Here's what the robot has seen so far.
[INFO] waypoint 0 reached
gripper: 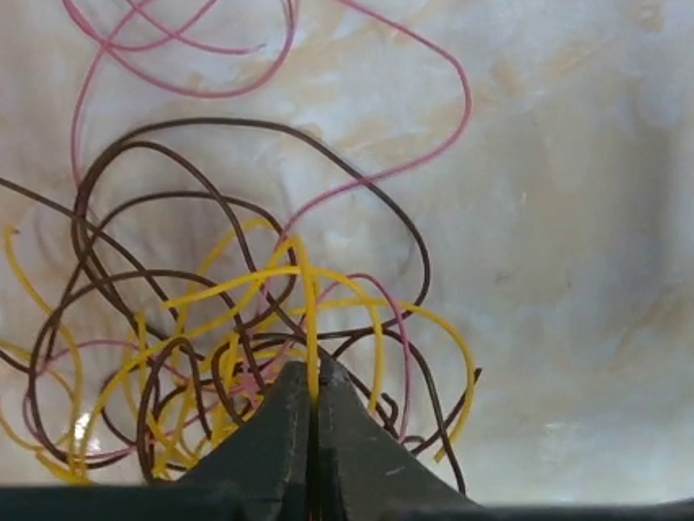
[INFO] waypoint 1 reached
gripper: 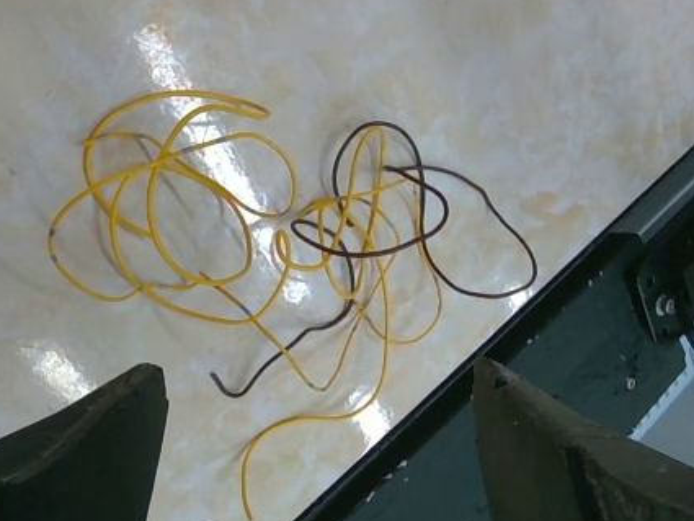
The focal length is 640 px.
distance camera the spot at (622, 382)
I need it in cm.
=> 40 cm
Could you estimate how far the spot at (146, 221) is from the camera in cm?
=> 23 cm
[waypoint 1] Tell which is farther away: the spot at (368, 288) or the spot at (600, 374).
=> The spot at (600, 374)
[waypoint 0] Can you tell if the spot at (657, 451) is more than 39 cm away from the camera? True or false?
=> False
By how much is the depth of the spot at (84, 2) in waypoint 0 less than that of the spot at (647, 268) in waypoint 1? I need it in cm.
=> 21 cm
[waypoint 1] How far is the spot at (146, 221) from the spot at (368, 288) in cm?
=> 11 cm
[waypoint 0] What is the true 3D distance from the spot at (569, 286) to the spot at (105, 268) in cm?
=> 15 cm
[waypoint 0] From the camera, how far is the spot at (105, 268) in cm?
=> 20 cm
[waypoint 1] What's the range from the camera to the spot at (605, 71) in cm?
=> 36 cm
